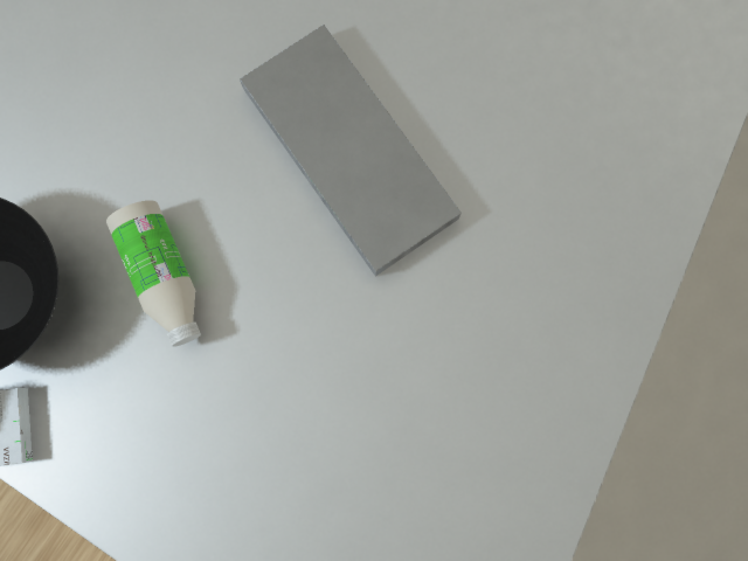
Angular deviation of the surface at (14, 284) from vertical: 90 degrees
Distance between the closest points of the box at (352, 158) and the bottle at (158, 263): 5.6 inches
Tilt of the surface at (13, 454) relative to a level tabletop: 0 degrees
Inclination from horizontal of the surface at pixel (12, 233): 51 degrees
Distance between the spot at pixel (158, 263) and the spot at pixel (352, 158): 8.7 inches
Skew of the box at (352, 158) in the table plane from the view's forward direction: 35 degrees
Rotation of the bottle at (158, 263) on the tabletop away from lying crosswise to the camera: 65 degrees
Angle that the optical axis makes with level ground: 81 degrees
